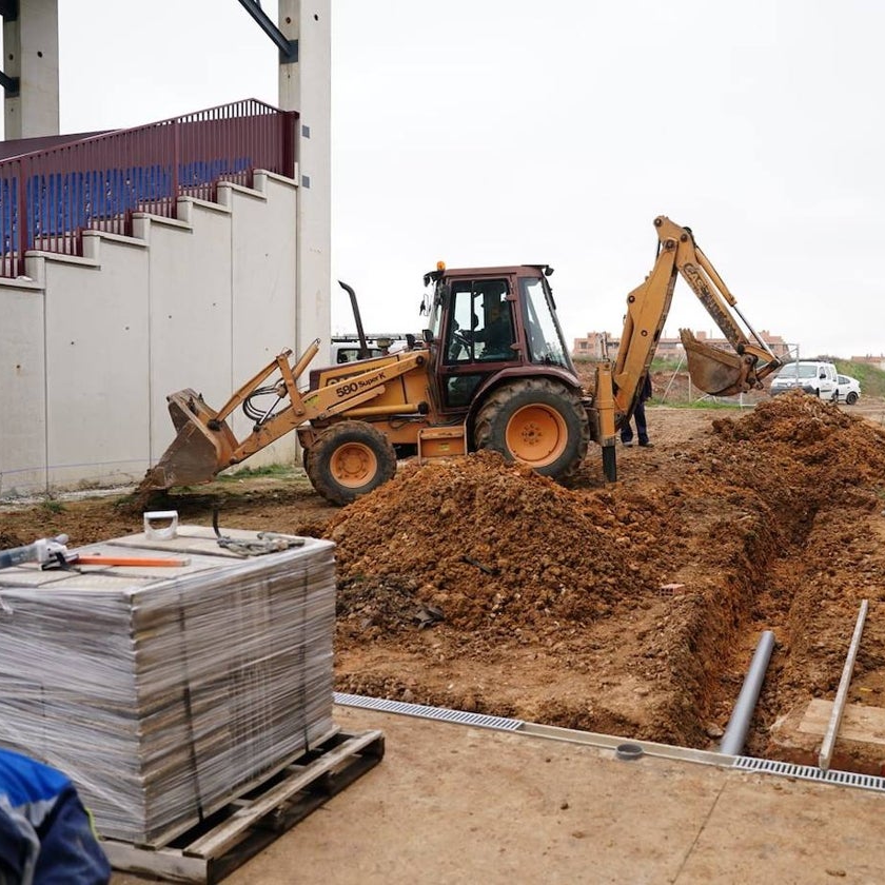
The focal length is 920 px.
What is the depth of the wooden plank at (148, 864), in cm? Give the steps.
Opposite edges: (101, 848), (209, 865)
True size ≈ 35.1 cm
Apparent size = sqrt((209 - 101)^2 + (865 - 848)^2) = 109 px
Distance = focal length * true size / apparent size = 920 * 35.1 / 109 = 296.3 cm
